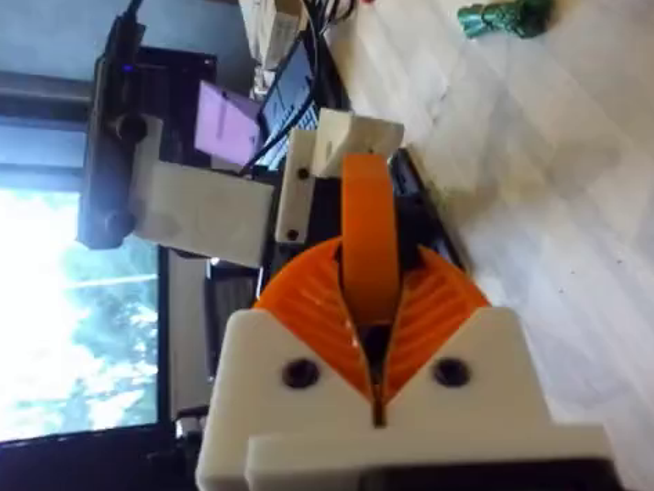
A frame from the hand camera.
> Which has the lower depth value, the orange wedge at (x=371, y=260) or pixel (x=452, y=176)?
[1] the orange wedge at (x=371, y=260)
[2] pixel (x=452, y=176)
1
> which one is more distant pixel (x=288, y=233) or pixel (x=469, y=404)
[1] pixel (x=288, y=233)
[2] pixel (x=469, y=404)
1
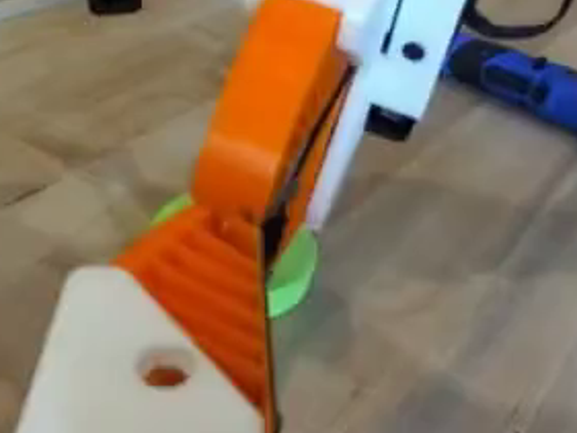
> Which has the lower depth value, the white holder at (x=122, y=415) or pixel (x=465, y=358)?
[1] the white holder at (x=122, y=415)
[2] pixel (x=465, y=358)
1
> which one is more distant pixel (x=31, y=79) or pixel (x=495, y=290)
[1] pixel (x=495, y=290)
[2] pixel (x=31, y=79)
2
